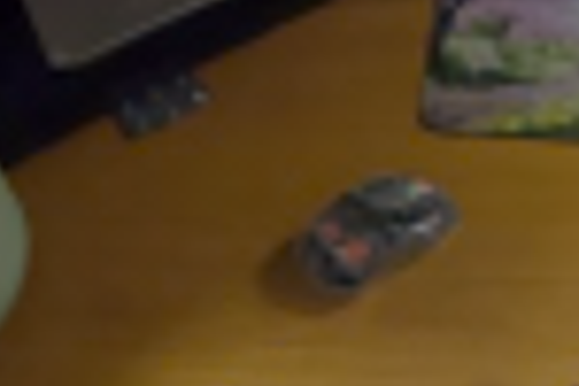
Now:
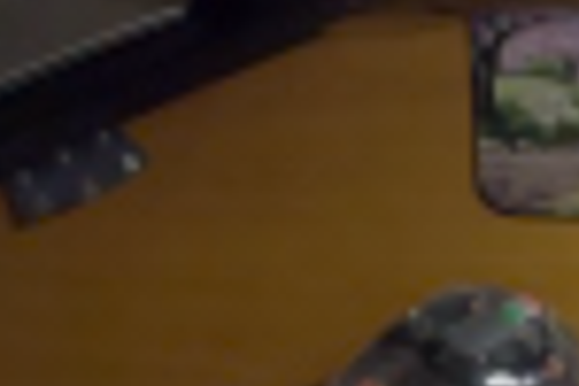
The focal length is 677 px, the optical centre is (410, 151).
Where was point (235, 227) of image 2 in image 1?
[265, 138]
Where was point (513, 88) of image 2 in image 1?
[457, 43]
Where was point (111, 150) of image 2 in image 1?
[187, 88]
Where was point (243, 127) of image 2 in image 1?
[273, 71]
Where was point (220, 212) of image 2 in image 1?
[256, 128]
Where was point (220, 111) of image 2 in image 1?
[258, 59]
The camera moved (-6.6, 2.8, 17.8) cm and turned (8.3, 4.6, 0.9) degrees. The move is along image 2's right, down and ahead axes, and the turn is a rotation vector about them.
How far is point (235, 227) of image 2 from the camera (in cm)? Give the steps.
Match in image 1: (265, 138)
Lens distortion: small
With the camera's turn undone = (265, 138) rotated by (-8.3, -4.6, -0.9) degrees = (206, 240)
Disparity in x = 206 - 235 = -29 px
Pixels from centre = 206 - 410 = -204 px
Depth = (focal length · move right - pixels from centre · move ahead) / disparity = (677 · (-6.6) - (-204) · 17.8) / (-29) = (-4468.2 - (-3631.2)) / (-29) = -837 / (-29) = 28.9 cm
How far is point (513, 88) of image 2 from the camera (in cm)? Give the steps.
Match in image 1: (457, 43)
Lens distortion: small
With the camera's turn undone = (457, 43) rotated by (-8.3, -4.6, -0.9) degrees = (401, 142)
Disparity in x = 401 - 513 = -112 px
Pixels from centre = 401 - 410 = -9 px
Depth = (focal length · move right - pixels from centre · move ahead) / disparity = (677 · (-6.6) - (-9) · 17.8) / (-112) = (-4468.2 - (-160.2)) / (-112) = -4308 / (-112) = 38.5 cm
